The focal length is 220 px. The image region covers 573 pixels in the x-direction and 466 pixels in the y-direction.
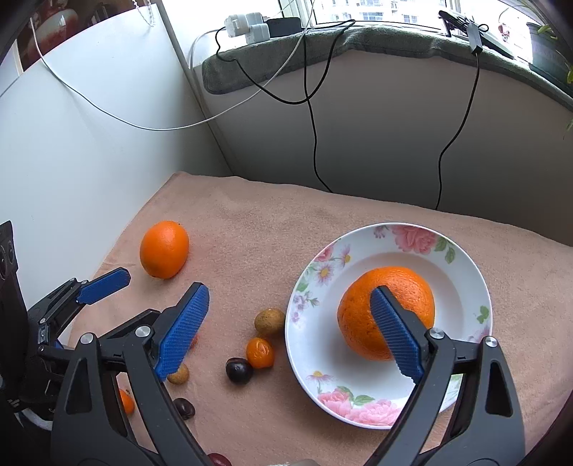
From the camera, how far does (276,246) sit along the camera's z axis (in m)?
0.25

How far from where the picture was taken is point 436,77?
20.2 cm

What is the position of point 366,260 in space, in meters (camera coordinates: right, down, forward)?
(0.073, 0.032, 0.195)

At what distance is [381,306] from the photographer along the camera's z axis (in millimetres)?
97

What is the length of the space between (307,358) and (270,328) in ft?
0.14

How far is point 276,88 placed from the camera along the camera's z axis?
0.33m

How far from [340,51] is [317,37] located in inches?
1.74

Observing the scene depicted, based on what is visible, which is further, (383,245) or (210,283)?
(210,283)

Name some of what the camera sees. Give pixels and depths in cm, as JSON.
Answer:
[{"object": "plate", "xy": [465, 265], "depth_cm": 15.0}]

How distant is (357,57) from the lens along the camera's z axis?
0.769 ft

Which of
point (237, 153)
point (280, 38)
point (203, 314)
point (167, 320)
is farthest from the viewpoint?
point (237, 153)

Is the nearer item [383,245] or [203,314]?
[203,314]

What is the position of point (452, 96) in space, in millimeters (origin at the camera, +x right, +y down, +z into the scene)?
(236, -186, 209)

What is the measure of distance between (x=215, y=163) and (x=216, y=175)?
33mm

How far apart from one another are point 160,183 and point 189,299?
1.295 feet

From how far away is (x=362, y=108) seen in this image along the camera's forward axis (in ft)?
0.97

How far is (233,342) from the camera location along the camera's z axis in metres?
0.19

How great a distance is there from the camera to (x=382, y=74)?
0.24 metres
